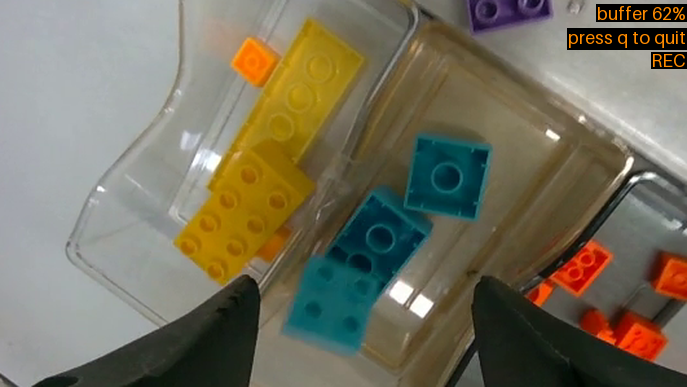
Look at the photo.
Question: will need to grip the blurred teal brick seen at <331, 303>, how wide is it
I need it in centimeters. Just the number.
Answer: 3.5

